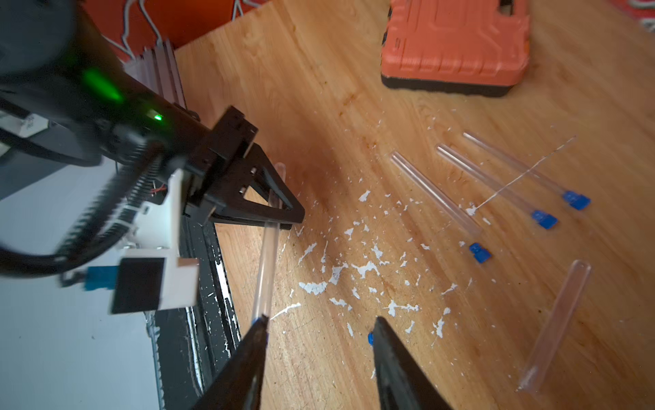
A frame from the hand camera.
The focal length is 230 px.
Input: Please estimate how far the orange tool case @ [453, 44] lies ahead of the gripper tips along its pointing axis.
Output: 324 millimeters
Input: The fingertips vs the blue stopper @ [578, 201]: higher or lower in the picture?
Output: Lower
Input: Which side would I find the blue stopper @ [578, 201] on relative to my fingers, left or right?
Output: Right
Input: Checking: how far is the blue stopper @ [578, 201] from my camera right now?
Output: 282 millimeters
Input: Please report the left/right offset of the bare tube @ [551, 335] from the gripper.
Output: Right by 252 millimeters
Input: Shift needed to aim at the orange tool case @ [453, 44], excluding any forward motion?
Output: Right by 188 millimeters, up by 126 millimeters
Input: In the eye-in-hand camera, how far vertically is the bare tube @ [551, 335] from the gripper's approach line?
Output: Down by 148 millimeters
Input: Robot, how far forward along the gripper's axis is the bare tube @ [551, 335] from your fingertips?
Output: 103 millimeters
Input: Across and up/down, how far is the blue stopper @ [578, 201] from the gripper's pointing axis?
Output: Right by 317 millimeters, down by 40 millimeters
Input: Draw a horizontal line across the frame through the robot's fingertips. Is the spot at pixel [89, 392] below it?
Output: Yes
